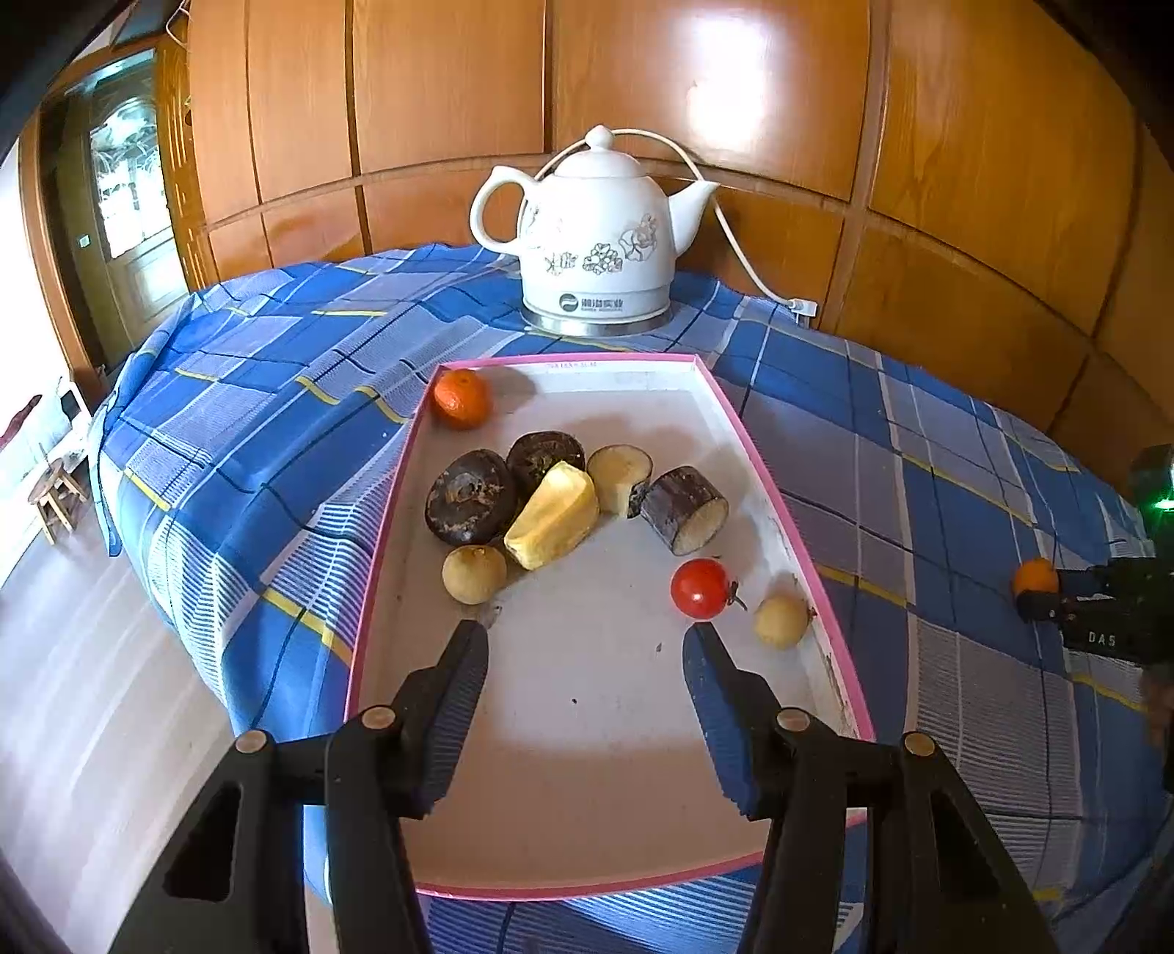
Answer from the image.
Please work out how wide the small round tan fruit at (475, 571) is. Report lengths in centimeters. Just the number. 2.8
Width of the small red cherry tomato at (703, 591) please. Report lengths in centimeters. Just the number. 2.6
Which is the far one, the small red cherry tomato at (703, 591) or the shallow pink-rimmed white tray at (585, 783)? small red cherry tomato
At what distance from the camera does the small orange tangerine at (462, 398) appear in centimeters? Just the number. 26.5
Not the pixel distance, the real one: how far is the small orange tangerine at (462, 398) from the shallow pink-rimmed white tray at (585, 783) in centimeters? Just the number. 22.1
